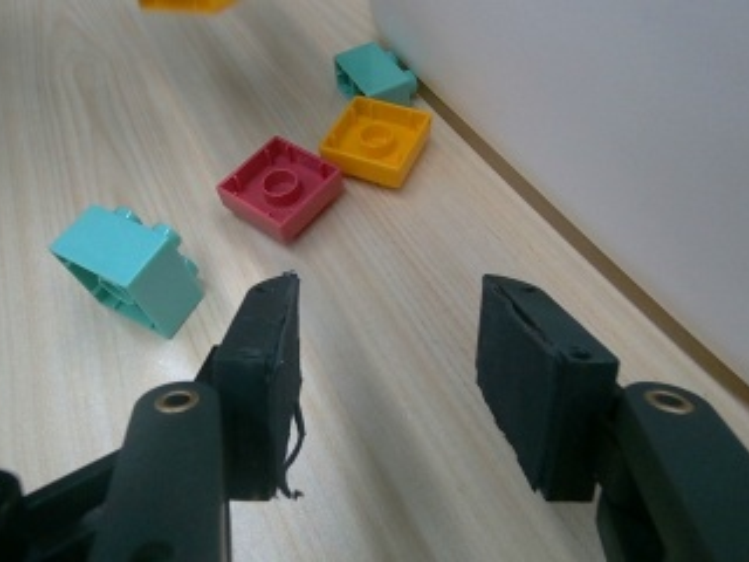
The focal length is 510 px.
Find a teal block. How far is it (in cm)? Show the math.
Pixel: (120, 256)
Edges: (84, 213), (186, 315)
Span in the image = sqrt((186 - 84)^2 + (315 - 213)^2) = 144 px
Real span ≈ 4.3 cm
Distance = focal length * real span / span in the image = 510 * 4.3 / 144 = 15.2 cm
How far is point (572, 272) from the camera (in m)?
0.162
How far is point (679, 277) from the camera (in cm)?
13.0
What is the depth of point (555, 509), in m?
0.125
